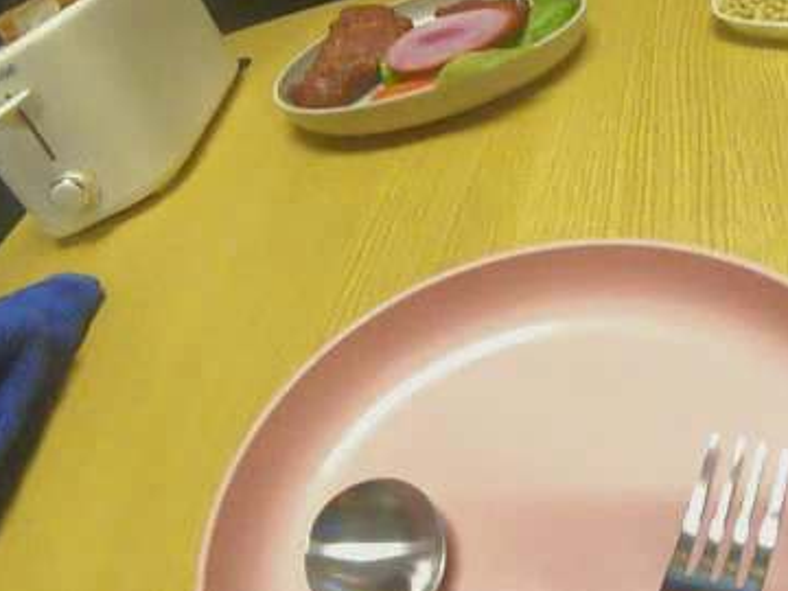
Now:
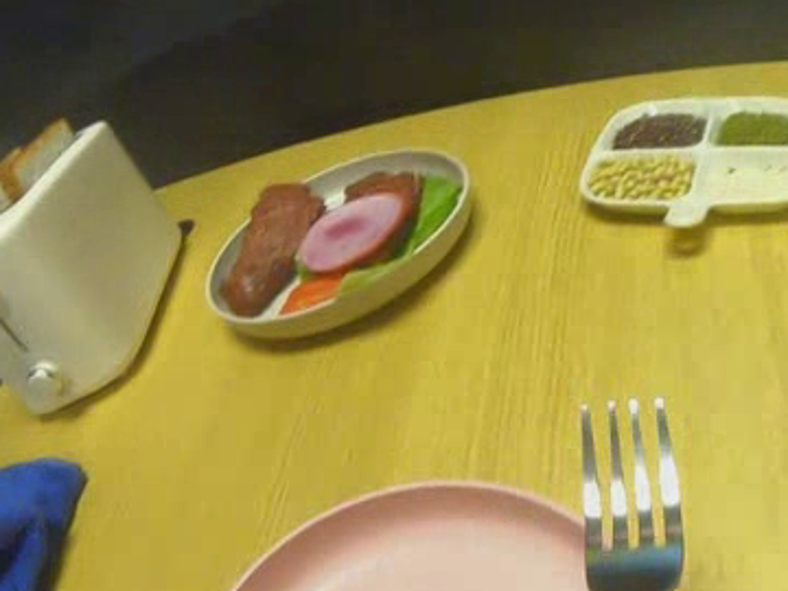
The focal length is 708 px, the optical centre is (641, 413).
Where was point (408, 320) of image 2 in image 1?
[518, 116]
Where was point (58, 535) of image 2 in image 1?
[62, 356]
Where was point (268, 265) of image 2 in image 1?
[348, 71]
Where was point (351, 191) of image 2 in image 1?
[444, 11]
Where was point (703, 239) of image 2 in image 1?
out of view
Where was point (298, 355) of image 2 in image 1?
[382, 152]
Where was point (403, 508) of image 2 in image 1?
[535, 279]
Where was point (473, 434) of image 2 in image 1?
[613, 219]
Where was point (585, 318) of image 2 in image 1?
[737, 119]
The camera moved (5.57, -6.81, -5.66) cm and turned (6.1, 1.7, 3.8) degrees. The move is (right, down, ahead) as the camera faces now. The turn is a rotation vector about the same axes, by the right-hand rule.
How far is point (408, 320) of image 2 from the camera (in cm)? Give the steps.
In image 1: (518, 116)
Lens distortion: too large to triangulate
Depth ≈ 39.6 cm
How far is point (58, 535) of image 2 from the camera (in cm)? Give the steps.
In image 1: (62, 356)
Lens distortion: too large to triangulate
Depth ≈ 31.1 cm
